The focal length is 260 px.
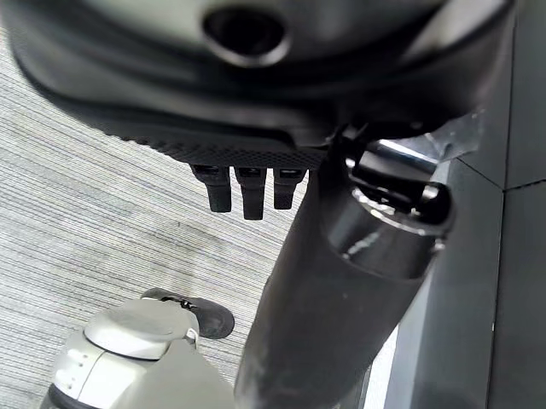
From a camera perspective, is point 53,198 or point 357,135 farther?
point 53,198

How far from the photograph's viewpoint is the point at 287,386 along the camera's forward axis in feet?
0.321

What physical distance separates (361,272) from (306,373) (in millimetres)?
49

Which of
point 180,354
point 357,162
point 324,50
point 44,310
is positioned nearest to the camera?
point 324,50

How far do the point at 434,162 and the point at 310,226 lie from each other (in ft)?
0.124

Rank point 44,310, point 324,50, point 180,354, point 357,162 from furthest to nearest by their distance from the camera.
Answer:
point 44,310 → point 180,354 → point 357,162 → point 324,50

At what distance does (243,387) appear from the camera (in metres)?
0.113

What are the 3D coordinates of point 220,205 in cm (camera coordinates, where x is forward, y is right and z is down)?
(15.5, -3.9, -0.5)

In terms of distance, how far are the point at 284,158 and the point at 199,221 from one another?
0.521m

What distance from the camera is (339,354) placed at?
86 millimetres

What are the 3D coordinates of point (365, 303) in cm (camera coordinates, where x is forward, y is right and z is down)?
(7.5, 2.3, 2.6)

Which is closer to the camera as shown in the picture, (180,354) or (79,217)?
(180,354)

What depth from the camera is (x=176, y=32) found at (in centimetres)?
4.7

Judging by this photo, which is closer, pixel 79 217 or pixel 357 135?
pixel 357 135

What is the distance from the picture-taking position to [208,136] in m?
0.068

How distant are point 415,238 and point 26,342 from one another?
663 mm

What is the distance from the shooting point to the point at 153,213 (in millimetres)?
538

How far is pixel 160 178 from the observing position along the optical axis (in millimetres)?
549

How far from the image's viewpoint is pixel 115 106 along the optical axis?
0.058 metres

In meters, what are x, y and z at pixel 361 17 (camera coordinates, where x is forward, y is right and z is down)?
(0.043, 0.012, -0.032)

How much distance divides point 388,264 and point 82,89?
82 mm

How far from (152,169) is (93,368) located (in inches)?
16.60

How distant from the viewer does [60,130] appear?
0.498 meters
